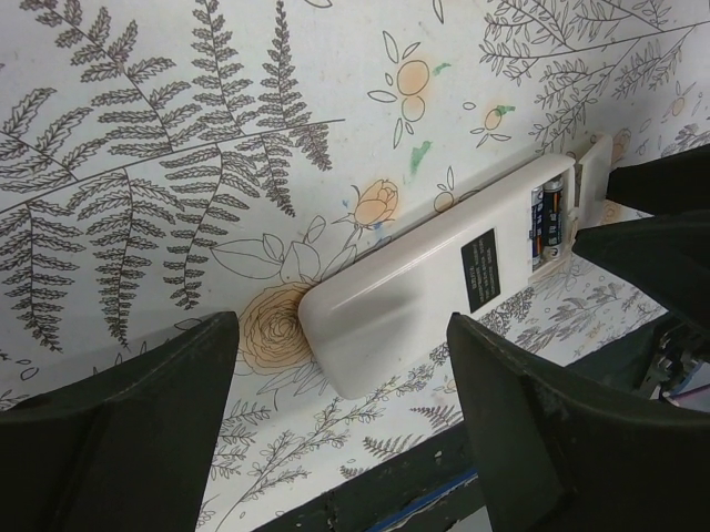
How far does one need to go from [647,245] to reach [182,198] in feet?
0.570

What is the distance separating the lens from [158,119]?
0.368 feet

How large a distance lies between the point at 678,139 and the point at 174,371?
0.280 m

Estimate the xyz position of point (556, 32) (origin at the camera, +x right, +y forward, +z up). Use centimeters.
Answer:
(8.0, 16.3, 9.0)

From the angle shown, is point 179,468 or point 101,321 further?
point 101,321

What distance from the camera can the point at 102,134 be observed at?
0.108 meters

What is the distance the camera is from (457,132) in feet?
0.529

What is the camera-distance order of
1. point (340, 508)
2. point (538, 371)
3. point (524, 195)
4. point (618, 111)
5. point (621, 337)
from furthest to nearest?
1. point (621, 337)
2. point (340, 508)
3. point (618, 111)
4. point (524, 195)
5. point (538, 371)

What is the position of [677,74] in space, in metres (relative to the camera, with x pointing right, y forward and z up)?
(0.162, 0.210, 0.096)

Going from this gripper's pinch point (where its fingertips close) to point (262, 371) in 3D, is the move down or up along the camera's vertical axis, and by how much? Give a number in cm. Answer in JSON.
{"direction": "down", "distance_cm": 2.1}

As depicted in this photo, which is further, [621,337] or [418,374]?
[621,337]

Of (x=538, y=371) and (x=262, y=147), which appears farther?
(x=262, y=147)

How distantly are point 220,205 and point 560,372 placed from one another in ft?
0.330

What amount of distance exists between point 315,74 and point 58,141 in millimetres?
70

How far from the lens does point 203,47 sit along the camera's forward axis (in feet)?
0.361

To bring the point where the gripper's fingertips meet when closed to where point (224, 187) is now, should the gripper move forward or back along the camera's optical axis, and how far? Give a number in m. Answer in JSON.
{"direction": "back", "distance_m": 0.020}

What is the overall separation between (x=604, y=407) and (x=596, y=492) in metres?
0.014

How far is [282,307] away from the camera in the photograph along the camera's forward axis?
15.9cm

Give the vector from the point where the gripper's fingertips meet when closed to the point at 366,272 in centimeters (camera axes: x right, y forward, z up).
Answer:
(0.8, 0.3, 1.7)

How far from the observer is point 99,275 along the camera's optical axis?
12.3 cm

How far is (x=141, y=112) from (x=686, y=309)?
0.211 metres

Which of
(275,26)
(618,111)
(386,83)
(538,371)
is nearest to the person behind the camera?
(538,371)

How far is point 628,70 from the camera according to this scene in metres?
0.192

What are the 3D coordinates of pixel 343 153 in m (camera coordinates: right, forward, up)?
(-0.001, 0.143, 0.038)

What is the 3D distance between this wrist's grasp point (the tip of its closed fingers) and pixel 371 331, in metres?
0.015

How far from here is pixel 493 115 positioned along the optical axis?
0.545ft

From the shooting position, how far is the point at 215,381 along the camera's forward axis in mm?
126
